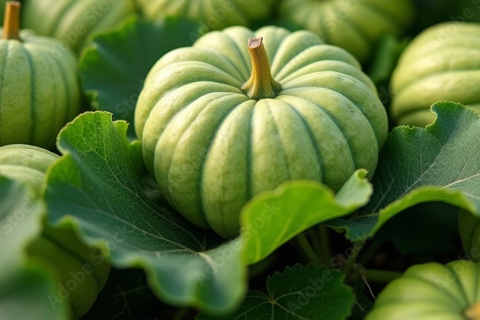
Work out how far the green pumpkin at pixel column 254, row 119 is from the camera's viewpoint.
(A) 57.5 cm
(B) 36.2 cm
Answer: A
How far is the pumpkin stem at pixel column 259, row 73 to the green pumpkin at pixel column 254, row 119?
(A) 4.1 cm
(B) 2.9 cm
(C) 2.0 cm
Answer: A
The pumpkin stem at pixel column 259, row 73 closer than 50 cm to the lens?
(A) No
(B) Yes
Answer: A
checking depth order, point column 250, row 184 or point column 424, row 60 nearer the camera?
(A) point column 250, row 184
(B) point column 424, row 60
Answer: A
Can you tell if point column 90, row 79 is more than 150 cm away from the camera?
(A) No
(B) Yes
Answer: A
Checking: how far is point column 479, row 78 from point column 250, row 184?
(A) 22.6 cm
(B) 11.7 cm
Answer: A
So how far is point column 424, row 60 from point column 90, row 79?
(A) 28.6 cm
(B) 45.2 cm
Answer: A
